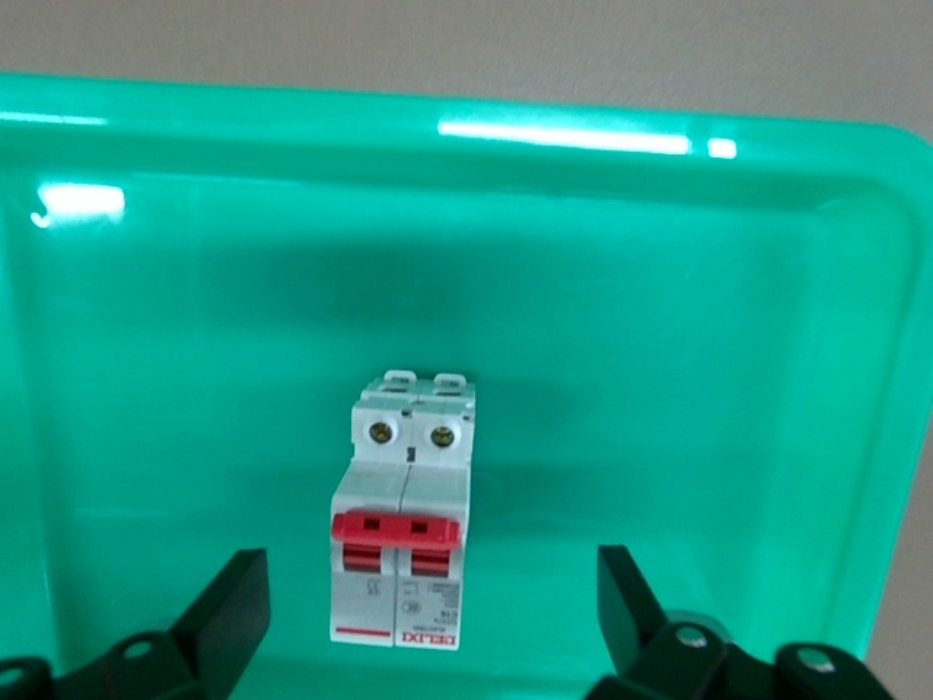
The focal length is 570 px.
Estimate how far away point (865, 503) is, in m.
0.184
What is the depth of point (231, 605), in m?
0.126
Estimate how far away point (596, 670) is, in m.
0.231
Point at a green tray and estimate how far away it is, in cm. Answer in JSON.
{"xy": [177, 292], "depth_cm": 19.7}
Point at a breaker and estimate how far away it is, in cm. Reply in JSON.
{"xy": [404, 511], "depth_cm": 14.6}
